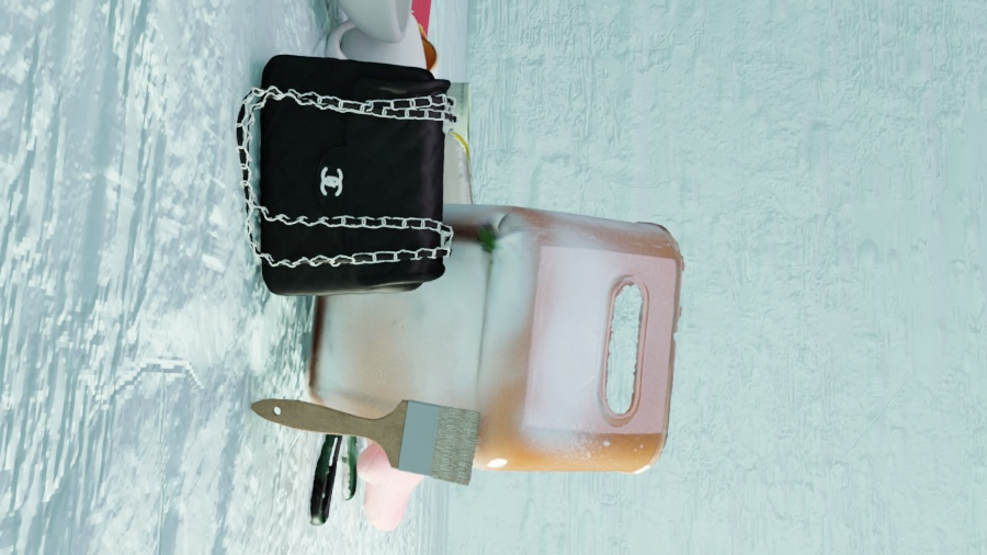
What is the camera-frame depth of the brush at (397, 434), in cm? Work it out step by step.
Opposite edges: (251, 405), (475, 450)
True size across the view ≈ 14.2 cm
Size in the image = √((475 − 251)² + (450 − 405)²) = 228 px
Focal length ≈ 1010 px
Distance from the camera = focal length × true size / size in the image = 1010 × 14.2 / 228 = 62.9 cm
